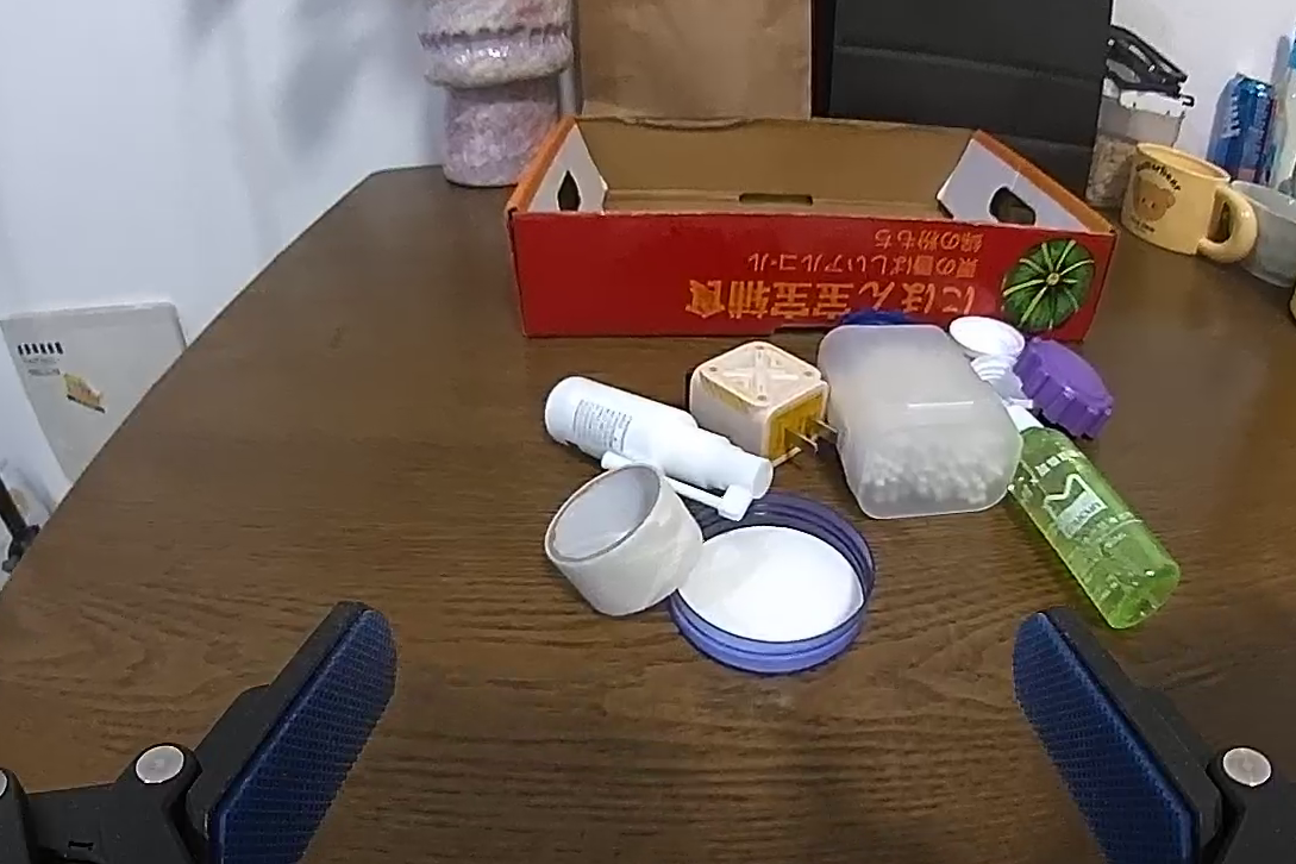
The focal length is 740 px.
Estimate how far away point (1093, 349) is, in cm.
38.3
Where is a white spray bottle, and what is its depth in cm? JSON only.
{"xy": [643, 439], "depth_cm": 27.0}
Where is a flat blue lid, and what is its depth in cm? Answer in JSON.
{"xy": [776, 586], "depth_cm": 23.3}
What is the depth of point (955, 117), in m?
0.56
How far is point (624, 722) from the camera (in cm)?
19.4
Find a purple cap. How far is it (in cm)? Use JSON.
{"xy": [1065, 383], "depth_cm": 29.8}
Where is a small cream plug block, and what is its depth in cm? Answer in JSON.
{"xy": [758, 389], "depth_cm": 28.2}
